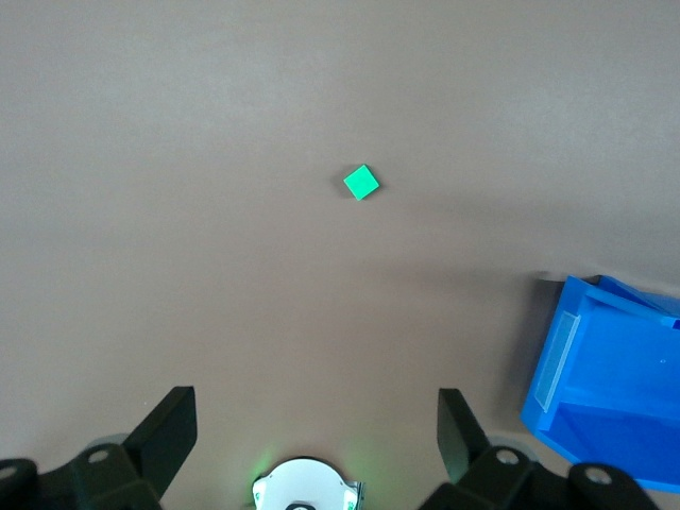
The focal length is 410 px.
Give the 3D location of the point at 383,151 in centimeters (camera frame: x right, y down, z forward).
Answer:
(5.6, -15.2, 57.9)

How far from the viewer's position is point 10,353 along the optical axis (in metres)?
0.689

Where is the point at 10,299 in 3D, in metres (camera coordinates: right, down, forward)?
(-0.540, 0.064, 0.662)

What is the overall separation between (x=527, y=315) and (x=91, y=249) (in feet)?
2.230

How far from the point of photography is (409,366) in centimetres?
66.1

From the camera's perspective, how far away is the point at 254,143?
582 mm

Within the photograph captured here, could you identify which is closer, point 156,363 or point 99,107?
point 99,107

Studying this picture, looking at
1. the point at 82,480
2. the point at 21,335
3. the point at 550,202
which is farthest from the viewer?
the point at 21,335

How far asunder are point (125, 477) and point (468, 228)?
565 mm

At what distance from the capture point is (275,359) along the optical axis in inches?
26.32

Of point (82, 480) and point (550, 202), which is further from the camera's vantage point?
point (550, 202)

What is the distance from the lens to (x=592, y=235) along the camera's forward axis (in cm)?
60.1

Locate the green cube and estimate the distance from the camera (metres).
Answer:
(362, 182), 0.561 metres

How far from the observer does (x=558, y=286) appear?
24.24 inches

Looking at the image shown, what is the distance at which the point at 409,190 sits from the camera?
1.934ft

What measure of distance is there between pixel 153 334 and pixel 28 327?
0.212 m

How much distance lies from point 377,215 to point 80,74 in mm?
459

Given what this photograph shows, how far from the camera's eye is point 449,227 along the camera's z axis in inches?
23.65
